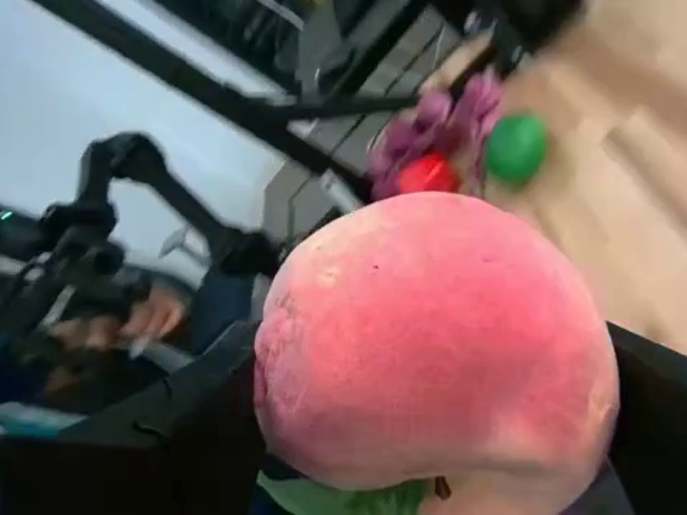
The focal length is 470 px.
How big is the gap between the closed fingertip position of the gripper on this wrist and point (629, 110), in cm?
46.4

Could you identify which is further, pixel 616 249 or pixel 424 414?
pixel 616 249

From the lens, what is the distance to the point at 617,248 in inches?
15.57

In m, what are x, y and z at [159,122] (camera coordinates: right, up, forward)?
(-1.181, 0.878, 3.114)

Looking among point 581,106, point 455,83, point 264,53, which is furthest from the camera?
point 264,53

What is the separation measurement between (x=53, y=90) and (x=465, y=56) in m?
2.763

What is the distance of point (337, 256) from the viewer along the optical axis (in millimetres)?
87

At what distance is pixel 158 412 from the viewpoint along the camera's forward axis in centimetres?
6.6

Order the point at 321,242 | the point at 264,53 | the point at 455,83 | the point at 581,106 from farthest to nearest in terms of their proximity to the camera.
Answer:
the point at 264,53, the point at 455,83, the point at 581,106, the point at 321,242

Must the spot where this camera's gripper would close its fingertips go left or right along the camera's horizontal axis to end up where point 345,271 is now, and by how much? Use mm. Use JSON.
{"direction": "left", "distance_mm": 20}

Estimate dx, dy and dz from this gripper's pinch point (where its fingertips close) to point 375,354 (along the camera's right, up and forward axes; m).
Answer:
(-0.015, 0.002, -0.029)

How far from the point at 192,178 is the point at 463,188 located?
121.21 inches

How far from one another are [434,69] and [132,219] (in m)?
2.360

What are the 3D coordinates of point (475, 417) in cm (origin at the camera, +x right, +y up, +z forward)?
(2.3, -2.7, 7.7)

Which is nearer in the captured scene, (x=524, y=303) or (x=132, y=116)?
(x=524, y=303)

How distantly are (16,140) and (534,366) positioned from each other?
11.000ft

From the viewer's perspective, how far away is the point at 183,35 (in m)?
3.383

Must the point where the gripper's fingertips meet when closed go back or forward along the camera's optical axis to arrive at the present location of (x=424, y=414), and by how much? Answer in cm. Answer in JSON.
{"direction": "back", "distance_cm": 3.0}

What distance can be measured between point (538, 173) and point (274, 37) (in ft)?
11.771

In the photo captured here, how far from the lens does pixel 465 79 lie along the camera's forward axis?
0.689 m

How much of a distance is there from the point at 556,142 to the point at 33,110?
10.035ft

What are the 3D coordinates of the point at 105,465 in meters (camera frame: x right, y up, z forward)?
(-0.025, -0.022, 0.050)

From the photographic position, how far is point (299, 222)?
343.6cm

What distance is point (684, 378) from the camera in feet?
0.222

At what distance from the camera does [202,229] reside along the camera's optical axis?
2.716 feet

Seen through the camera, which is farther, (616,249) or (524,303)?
(616,249)

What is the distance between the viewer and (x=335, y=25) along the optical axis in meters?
1.182
